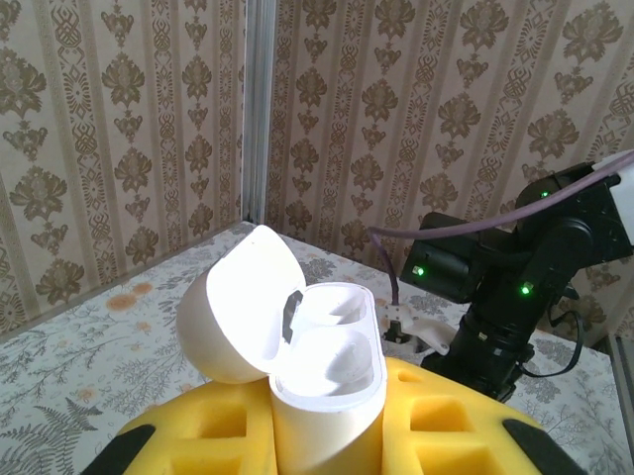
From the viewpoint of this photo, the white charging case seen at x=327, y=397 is six centimetres away.
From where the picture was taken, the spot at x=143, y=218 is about sixty-six centimetres away.
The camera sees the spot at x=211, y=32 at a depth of sixty-six centimetres.
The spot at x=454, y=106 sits sixty-three centimetres from the camera.
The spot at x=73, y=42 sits forty-eight centimetres from the camera.
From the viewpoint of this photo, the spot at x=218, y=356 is six centimetres away.
